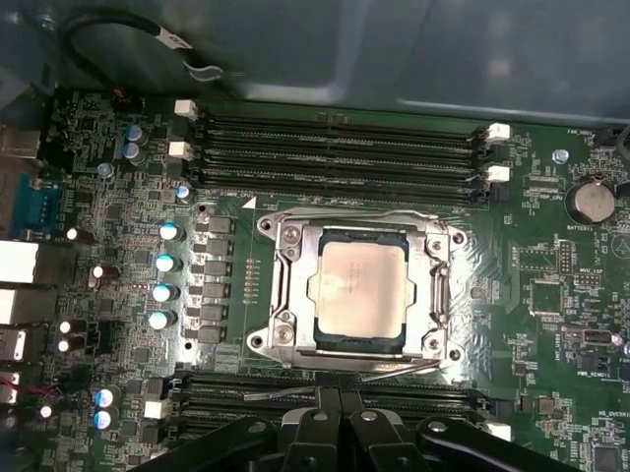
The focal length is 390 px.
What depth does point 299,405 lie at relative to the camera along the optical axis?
18.2cm

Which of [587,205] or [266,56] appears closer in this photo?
[266,56]

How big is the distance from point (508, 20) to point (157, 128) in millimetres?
163

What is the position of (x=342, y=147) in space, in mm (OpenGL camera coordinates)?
(14, 47, -196)

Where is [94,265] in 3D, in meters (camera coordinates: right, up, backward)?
(-0.106, -0.012, -0.187)

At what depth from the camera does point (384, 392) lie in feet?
0.601

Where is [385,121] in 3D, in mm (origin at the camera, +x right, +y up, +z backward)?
(36, 61, -200)

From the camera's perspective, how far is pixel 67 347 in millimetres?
173

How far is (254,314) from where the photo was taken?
189 millimetres

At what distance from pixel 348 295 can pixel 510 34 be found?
12.3cm

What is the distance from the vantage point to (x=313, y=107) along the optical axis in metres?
0.201

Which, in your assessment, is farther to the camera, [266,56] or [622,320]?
[622,320]

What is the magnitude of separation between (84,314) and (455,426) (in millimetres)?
172

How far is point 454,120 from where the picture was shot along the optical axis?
0.201 m

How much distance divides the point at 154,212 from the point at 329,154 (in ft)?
0.303

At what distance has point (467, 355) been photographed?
0.619 feet

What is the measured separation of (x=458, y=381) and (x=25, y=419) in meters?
0.203

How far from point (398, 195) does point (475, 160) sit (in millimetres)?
42

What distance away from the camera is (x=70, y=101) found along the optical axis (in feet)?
0.655

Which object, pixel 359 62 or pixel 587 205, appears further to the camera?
pixel 587 205

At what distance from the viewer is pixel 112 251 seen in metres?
0.189
